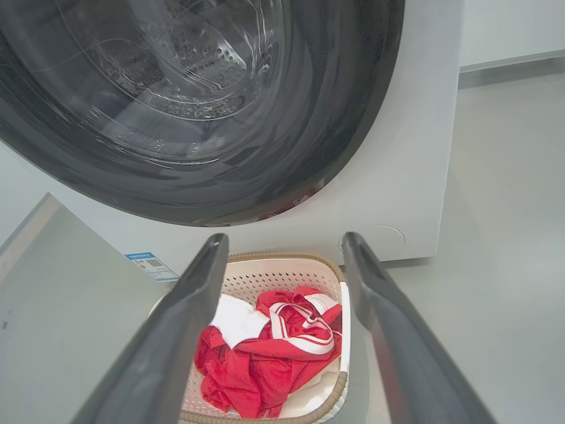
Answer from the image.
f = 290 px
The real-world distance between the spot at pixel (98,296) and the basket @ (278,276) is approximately 601 mm.
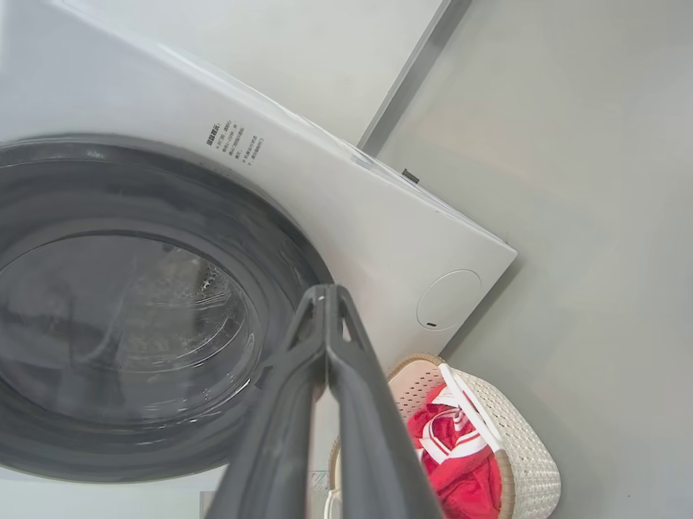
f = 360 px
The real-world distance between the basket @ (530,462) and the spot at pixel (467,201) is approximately 508 mm.
